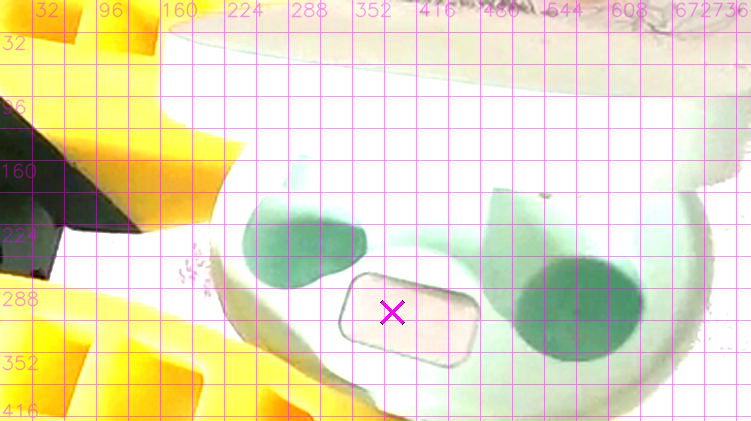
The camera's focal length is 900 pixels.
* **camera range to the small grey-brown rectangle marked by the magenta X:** 100 mm
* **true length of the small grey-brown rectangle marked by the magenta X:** 15 mm
